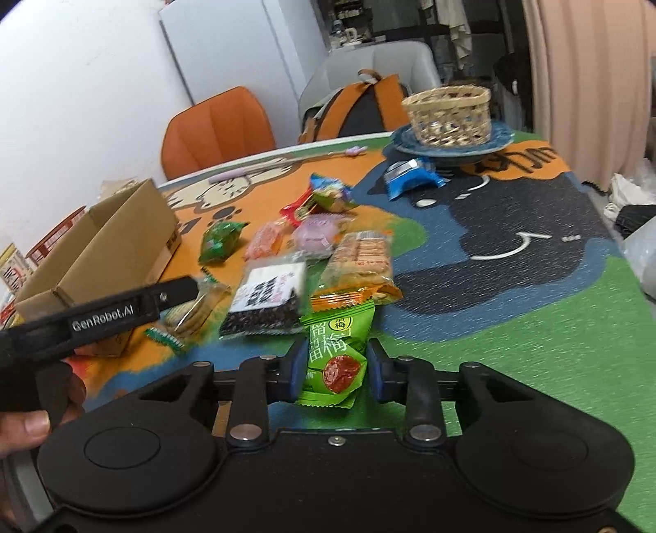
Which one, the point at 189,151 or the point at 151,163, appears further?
the point at 189,151

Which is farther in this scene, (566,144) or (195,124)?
(566,144)

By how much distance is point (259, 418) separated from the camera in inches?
2.45

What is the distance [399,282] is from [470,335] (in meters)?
0.069

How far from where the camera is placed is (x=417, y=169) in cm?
29.8

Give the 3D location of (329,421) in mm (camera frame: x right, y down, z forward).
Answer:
(-4, 84, 157)

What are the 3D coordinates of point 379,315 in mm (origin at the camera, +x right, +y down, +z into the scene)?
(30, 30, 206)

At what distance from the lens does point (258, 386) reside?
78mm

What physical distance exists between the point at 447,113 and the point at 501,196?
11.0 cm

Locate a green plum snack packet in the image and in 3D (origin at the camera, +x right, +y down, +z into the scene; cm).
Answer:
(334, 349), at (0.0, 3.5, 13.3)

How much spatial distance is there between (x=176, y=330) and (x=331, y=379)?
0.168 m

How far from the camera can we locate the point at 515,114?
1.309m

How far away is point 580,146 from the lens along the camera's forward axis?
3.642 ft

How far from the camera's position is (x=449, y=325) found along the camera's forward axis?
18.3 cm

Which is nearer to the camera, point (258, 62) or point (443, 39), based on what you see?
point (258, 62)

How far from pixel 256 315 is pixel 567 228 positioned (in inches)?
10.50

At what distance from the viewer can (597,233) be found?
195 millimetres

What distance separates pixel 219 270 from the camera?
30.3cm

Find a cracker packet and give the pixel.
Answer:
(361,262)
